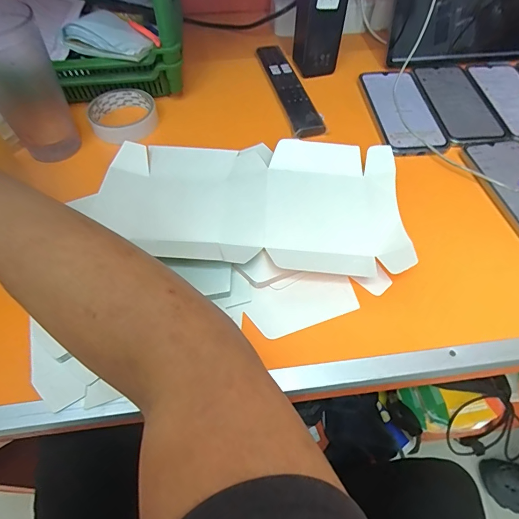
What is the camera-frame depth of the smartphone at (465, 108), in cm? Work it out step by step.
Edge pixels: (415, 70), (504, 135)
Physical size parallel to the image plane ≈ 15.5 cm
Size in the image = √((504 - 415)² + (135 - 70)²) = 110 px
Focal length ≈ 370 px
Distance from the camera = focal length × physical size / size in the image = 370 × 15.5 / 110 = 52.1 cm
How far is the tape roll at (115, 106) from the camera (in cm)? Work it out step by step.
Edge pixels: (86, 116), (158, 116)
Physical size parallel to the image plane ≈ 9.4 cm
Size in the image = 158 - 86 = 72 px
Distance from the camera = focal length × physical size / size in the image = 370 × 9.4 / 72 = 48.3 cm
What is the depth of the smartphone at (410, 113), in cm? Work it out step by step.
Edge pixels: (377, 72), (421, 151)
Physical size parallel to the image plane ≈ 12.3 cm
Size in the image = √((421 - 377)² + (151 - 72)²) = 90 px
Distance from the camera = focal length × physical size / size in the image = 370 × 12.3 / 90 = 50.6 cm
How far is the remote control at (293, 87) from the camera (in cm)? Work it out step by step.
Edge pixels: (269, 46), (312, 136)
Physical size parallel to the image plane ≈ 14.3 cm
Size in the image = √((312 - 269)² + (136 - 46)²) = 100 px
Distance from the camera = focal length × physical size / size in the image = 370 × 14.3 / 100 = 52.9 cm
